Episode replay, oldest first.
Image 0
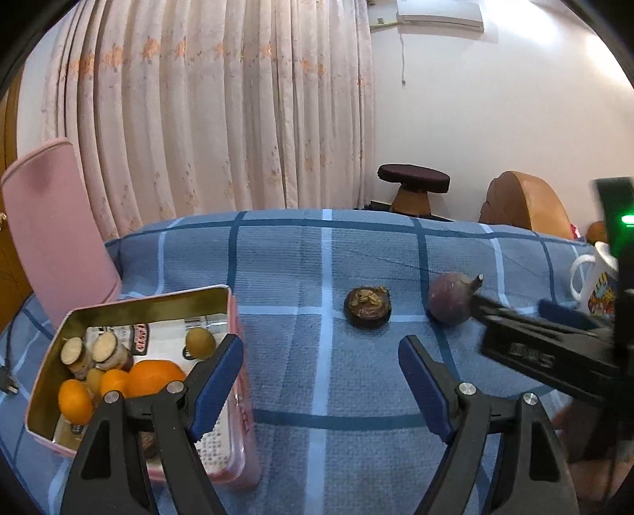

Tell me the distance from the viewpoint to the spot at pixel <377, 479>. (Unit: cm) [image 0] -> 10.2 cm.
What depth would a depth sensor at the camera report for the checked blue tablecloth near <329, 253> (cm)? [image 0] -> 25.2 cm.
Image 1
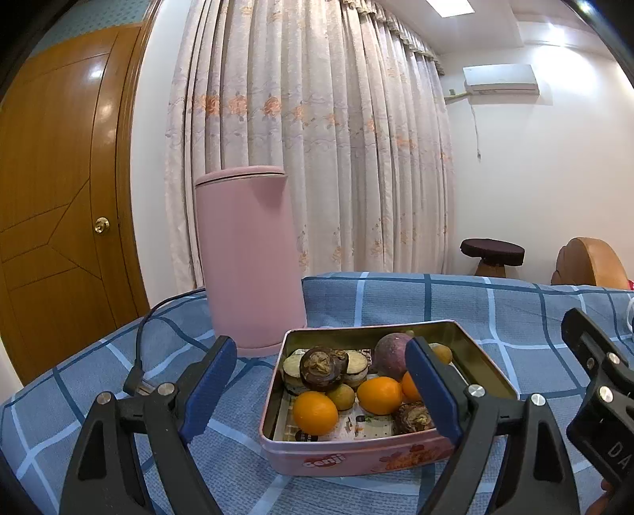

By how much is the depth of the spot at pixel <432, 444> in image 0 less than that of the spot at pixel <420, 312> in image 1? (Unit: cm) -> 21.4 cm.
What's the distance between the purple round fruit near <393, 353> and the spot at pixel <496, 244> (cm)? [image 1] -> 215.9 cm.
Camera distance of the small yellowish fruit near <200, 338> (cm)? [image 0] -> 17.3 cm.
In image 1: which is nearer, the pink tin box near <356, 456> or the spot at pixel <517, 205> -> The pink tin box near <356, 456>.
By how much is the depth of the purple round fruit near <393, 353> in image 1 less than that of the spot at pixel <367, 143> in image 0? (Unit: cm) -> 183.2 cm.
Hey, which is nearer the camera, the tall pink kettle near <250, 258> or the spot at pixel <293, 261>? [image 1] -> The tall pink kettle near <250, 258>.
